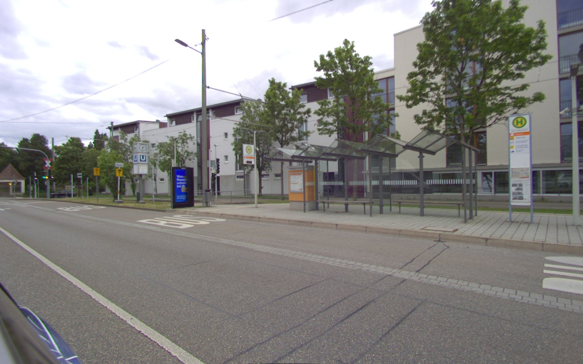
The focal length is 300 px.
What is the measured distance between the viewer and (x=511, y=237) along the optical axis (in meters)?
6.78

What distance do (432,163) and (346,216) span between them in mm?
15510

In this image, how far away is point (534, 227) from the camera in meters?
8.00

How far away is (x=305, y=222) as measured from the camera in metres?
10.4

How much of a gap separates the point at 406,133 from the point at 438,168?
14.4 feet

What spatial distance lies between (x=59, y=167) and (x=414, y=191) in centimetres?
5562

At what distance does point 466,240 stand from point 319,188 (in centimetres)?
672

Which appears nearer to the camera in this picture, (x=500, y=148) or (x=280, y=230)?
(x=280, y=230)

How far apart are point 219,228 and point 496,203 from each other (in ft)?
56.5

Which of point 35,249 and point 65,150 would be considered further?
point 65,150

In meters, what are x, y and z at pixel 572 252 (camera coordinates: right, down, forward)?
(5.63, 1.36, 5.97)

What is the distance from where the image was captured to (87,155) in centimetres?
5418

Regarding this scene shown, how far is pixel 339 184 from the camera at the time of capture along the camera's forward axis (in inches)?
501

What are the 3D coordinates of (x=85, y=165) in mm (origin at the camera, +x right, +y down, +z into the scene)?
(-34274, -2503, 51410)

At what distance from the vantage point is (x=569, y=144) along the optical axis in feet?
60.9

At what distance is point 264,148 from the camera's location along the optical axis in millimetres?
33905

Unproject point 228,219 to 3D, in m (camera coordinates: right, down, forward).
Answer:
(-2.49, 1.60, 12.91)

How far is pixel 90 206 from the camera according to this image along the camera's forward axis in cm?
2422

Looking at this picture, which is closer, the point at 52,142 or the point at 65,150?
the point at 65,150

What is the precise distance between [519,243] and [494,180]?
53.0 ft

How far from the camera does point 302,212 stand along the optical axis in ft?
42.9

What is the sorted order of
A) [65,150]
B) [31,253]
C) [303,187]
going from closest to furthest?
[31,253], [303,187], [65,150]

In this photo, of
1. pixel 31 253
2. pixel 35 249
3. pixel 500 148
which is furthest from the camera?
pixel 500 148
